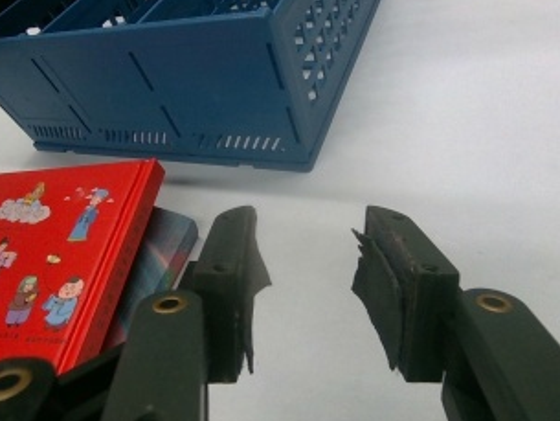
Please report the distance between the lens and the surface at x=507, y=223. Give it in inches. Around 7.3 in.
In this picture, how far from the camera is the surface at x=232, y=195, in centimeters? Around 24.2 cm.
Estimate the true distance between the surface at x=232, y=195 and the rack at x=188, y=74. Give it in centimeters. Around 7.4 cm.
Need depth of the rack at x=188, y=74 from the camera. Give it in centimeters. Around 20.9 cm.
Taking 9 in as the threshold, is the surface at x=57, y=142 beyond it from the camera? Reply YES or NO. YES.
